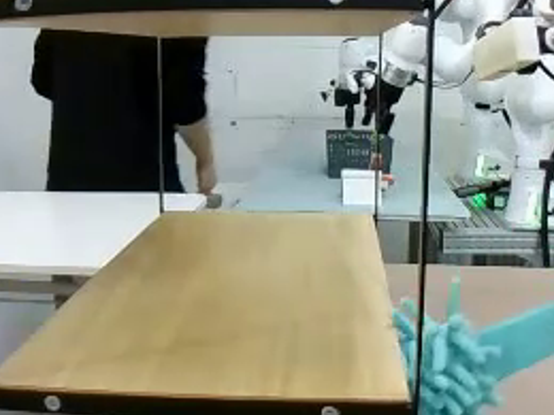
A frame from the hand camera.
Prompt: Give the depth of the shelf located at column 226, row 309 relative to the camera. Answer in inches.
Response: 17.5 inches

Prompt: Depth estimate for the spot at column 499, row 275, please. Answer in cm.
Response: 106.7 centimeters

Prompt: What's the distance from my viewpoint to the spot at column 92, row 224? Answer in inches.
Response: 54.9 inches

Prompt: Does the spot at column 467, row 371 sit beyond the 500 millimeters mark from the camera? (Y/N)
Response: N

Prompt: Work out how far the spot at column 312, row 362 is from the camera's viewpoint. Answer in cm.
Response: 36.7 centimeters

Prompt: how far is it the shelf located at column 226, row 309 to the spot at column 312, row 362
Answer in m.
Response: 0.093 meters

